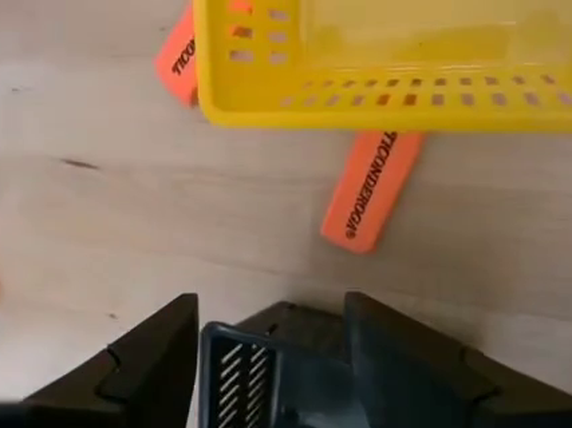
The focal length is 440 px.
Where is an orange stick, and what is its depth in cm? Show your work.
Position in the image: (385, 153)
Opposite edges: (343, 174), (397, 196)
Apparent size = √((397 - 343)² + (196 - 174)²) = 58 px
True size ≈ 2.2 cm
Depth = focal length · true size / apparent size = 440 · 2.2 / 58 = 16.7 cm
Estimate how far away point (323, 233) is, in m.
0.176
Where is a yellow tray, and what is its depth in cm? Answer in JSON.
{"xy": [545, 66], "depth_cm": 13.3}
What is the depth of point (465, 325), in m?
0.174
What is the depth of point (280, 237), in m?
0.195
